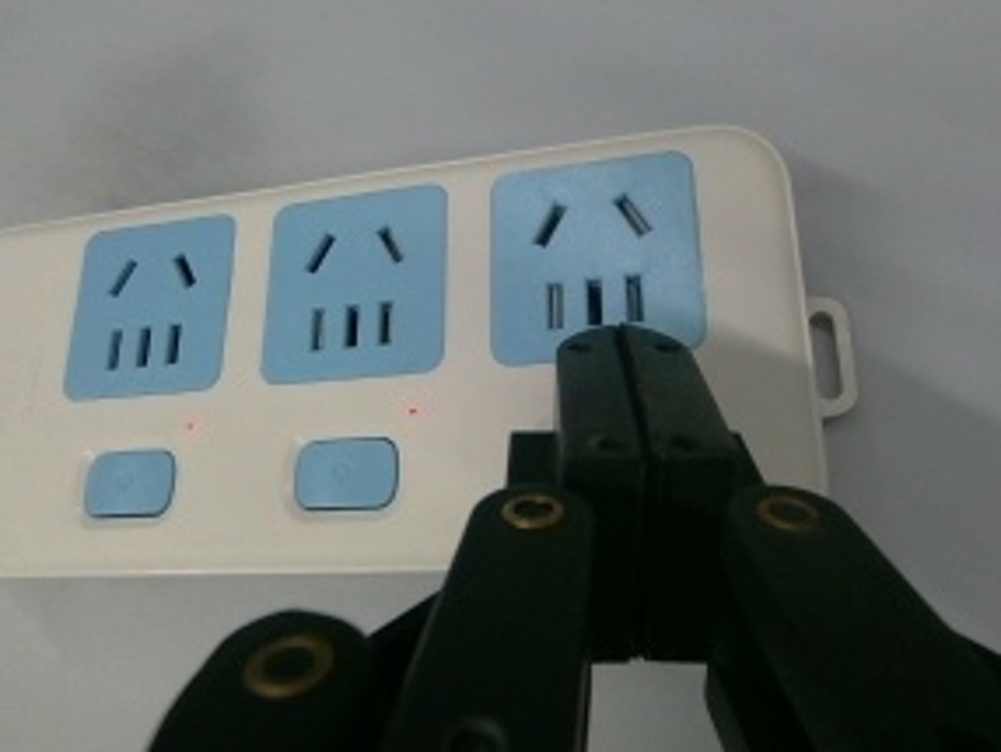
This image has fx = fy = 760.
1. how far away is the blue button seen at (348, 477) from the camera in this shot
approx. 12.2 centimetres
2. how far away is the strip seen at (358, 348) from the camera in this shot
approx. 12.8 centimetres
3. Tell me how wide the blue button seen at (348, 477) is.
approx. 1.1 centimetres
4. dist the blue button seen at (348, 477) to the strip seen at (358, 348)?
approx. 2.1 centimetres
